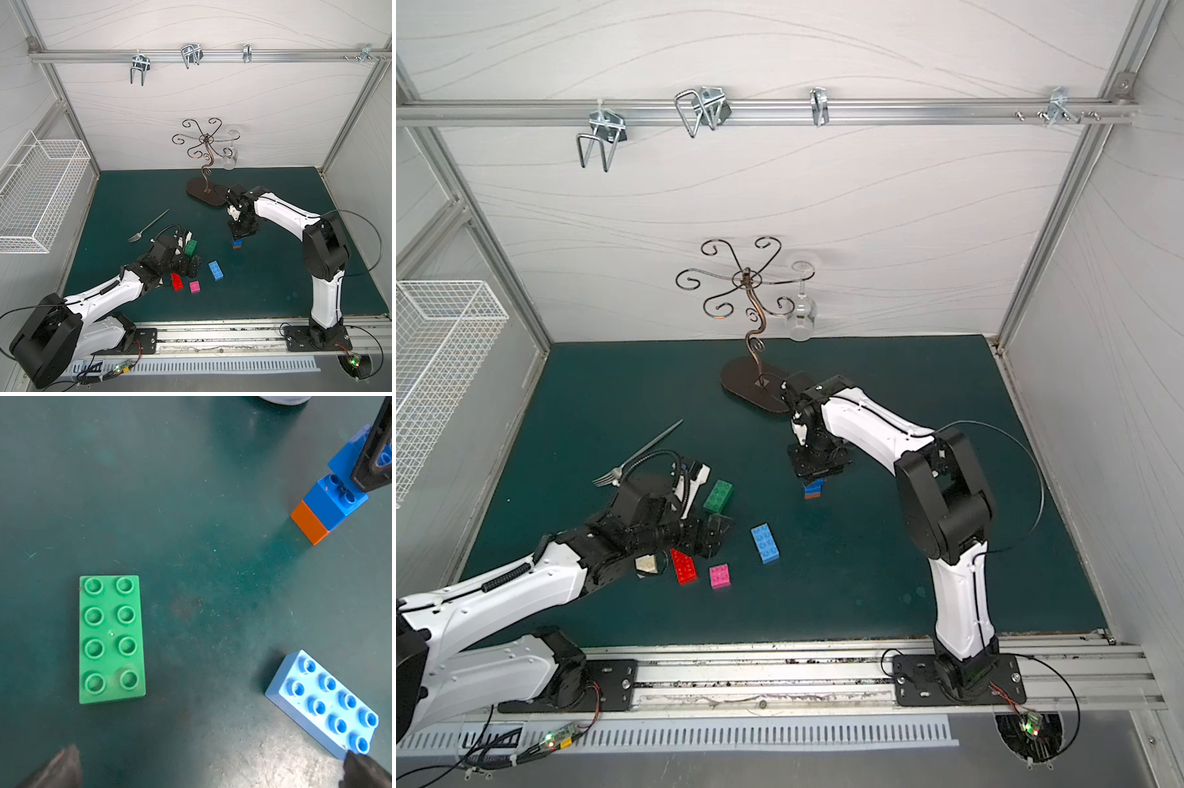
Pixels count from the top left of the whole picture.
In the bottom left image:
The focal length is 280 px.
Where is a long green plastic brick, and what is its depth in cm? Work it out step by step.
Location: (112, 639)
Endpoints: (110, 575), (112, 700)
Size in the image = sqrt((112 - 110)^2 + (700 - 575)^2) = 125 px
True size: about 6.2 cm
Depth = focal length * true size / size in the image = 280 * 6.2 / 125 = 13.9 cm
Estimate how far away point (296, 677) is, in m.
0.167
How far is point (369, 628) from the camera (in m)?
0.215
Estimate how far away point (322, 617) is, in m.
0.206
